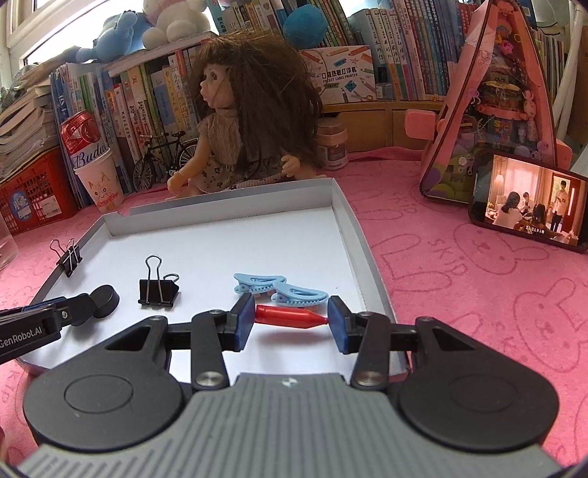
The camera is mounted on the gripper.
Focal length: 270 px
(1) Depth of pixel 212,154 minus depth of pixel 326,227? Answer in m.
Solution: 0.107 m
(2) How far away from the viewer does pixel 81,129 sit? Answer in m.
Solution: 0.326 m
(3) Tell me the distance between pixel 264,58 and pixel 272,192. Answer in m.
Solution: 0.163 m
(4) Is pixel 388,43 or pixel 272,192 the nearer one?
Solution: pixel 272,192
